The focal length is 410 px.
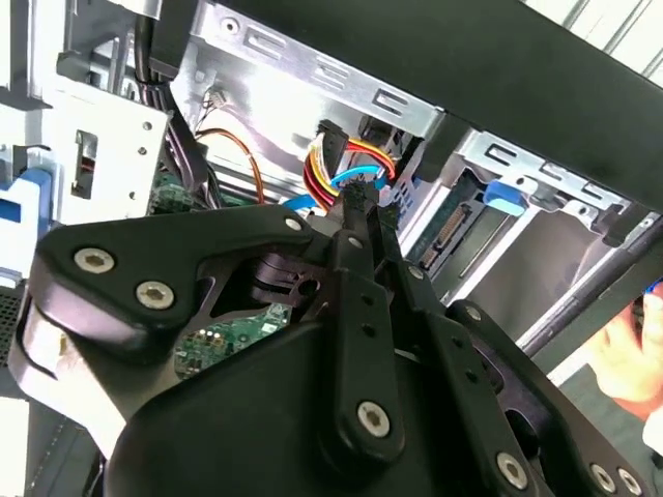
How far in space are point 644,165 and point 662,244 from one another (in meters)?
0.044

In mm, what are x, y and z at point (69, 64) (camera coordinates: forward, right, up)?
(136, -87, 61)

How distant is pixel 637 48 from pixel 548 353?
0.776 feet

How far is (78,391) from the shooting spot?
68mm

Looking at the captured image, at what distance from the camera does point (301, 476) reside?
5.8 cm

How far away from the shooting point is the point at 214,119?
0.301m

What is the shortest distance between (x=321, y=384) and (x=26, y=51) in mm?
141

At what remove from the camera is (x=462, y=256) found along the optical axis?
0.197 meters

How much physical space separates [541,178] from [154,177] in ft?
0.488

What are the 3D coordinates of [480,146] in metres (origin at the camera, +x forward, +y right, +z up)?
(0.147, 0.054, 0.036)

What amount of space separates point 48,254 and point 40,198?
10.3 cm

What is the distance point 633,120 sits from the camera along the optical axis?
140mm

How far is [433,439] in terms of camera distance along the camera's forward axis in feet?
0.242

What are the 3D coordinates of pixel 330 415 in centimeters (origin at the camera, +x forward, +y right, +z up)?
(6.2, 0.0, -2.6)

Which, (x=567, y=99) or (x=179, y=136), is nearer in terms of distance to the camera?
(x=567, y=99)

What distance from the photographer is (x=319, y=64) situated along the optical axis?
0.420 feet

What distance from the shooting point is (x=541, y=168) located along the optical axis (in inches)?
6.04

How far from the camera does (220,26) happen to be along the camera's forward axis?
121mm

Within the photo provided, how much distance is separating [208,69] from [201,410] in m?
0.215

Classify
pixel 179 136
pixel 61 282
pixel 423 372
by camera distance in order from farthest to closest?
1. pixel 179 136
2. pixel 423 372
3. pixel 61 282

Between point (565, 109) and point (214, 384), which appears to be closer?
point (214, 384)

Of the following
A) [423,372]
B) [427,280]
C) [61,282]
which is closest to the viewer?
[61,282]

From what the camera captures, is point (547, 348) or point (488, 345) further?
point (547, 348)
